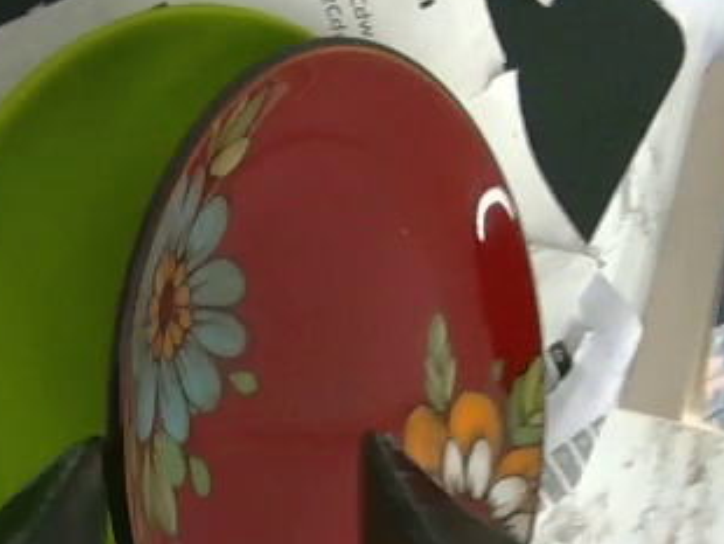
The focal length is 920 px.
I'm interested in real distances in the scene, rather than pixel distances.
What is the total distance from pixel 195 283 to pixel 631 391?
0.215m

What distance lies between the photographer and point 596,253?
1.039 feet

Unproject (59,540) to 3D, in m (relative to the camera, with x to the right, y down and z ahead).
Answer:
(-0.037, 0.033, 0.107)

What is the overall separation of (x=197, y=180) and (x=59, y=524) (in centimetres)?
7.0

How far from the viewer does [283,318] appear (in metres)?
0.182

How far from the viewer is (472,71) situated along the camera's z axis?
0.893ft

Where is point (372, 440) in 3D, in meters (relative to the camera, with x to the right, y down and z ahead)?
(0.001, 0.026, 0.143)

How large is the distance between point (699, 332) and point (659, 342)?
0.048 ft

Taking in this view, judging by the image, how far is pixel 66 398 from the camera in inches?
8.03

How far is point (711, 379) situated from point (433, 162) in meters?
0.152

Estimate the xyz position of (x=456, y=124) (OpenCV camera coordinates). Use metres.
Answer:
(0.021, -0.033, 0.219)

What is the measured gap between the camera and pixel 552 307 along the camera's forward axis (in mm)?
271

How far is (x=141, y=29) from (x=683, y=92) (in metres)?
0.209

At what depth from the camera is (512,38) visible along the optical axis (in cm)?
29.1

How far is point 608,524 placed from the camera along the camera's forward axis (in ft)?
1.114

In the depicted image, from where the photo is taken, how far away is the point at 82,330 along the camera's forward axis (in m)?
0.206

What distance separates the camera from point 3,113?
186 millimetres

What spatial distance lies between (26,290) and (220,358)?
0.192 feet
